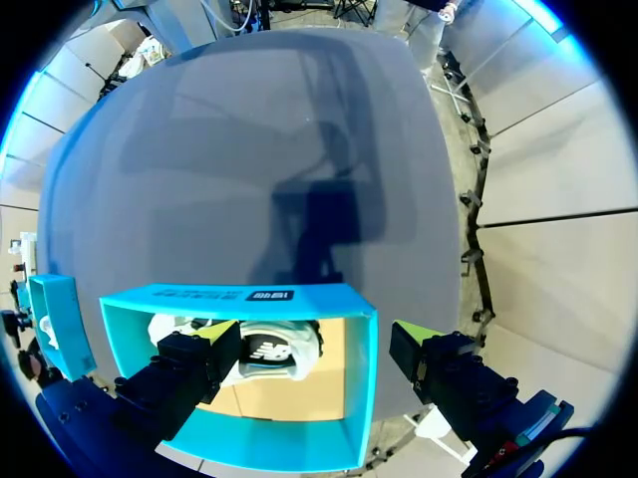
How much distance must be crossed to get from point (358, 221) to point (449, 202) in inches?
7.60

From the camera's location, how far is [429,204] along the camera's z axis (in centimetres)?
34.1

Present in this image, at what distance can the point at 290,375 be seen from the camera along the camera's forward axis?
22.2 cm

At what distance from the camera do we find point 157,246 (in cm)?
31.2

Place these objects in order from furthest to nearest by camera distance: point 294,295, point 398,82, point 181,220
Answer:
point 398,82, point 181,220, point 294,295

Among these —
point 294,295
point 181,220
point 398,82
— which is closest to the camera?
point 294,295

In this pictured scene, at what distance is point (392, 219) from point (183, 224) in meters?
0.36

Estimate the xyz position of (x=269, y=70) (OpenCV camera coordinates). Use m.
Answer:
(-0.102, -0.372, 0.328)

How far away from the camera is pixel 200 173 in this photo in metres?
0.32

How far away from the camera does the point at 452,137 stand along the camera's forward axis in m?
1.17

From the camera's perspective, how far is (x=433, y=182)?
342 millimetres

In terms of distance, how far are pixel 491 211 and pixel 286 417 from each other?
136.5 cm

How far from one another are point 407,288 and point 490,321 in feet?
4.76

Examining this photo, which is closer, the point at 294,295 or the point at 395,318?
the point at 294,295

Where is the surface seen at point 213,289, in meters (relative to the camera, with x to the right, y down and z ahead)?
(-0.156, 0.068, 0.285)

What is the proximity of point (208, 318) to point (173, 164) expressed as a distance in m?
0.31

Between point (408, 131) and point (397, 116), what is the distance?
0.132ft

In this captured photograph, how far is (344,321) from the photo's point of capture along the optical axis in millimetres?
324

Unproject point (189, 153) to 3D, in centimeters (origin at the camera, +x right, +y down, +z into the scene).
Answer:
(-24.0, -17.0, 31.9)

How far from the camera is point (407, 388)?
1.091ft

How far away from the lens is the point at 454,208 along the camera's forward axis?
0.34 meters

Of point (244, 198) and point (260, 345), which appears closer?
point (260, 345)
